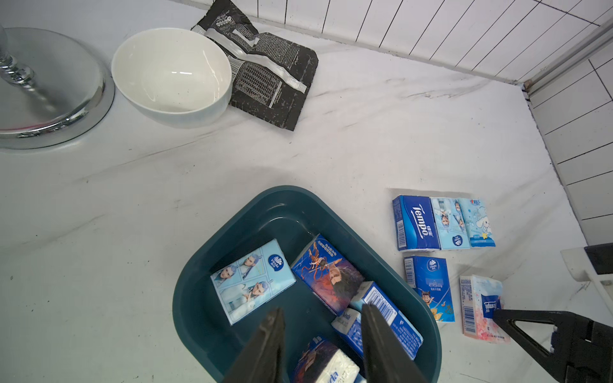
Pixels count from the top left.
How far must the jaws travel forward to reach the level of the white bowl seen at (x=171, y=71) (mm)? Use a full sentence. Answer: Along the tool axis, the white bowl seen at (x=171, y=71) sits beyond the tool tip by 255 mm.
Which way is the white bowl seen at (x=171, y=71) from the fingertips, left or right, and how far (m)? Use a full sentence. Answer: Lining my fingers up with the white bowl seen at (x=171, y=71) takes a sideways move of 0.190 m left.
